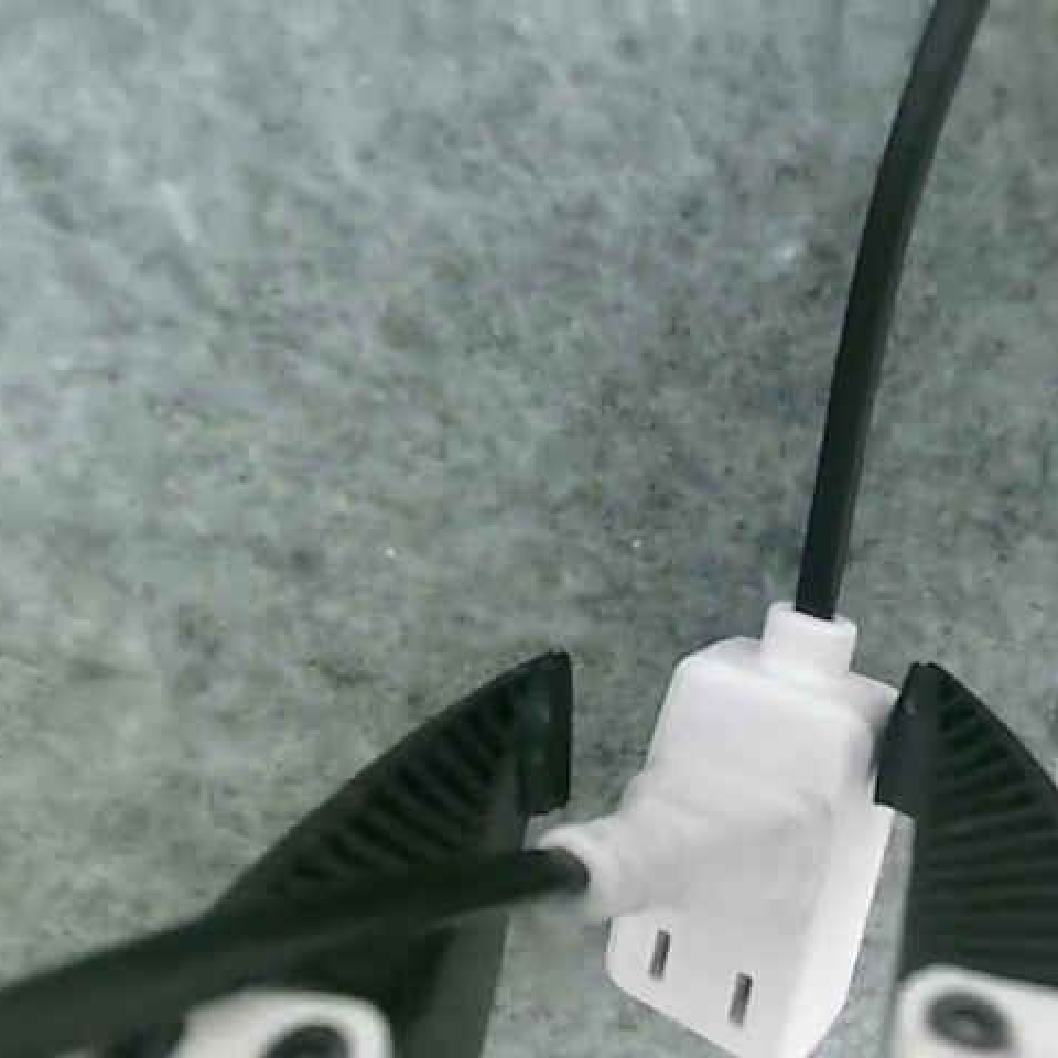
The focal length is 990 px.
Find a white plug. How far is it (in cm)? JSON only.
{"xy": [737, 858], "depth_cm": 11.2}
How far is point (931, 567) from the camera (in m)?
0.141
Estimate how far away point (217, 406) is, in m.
0.127
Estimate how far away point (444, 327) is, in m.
0.125
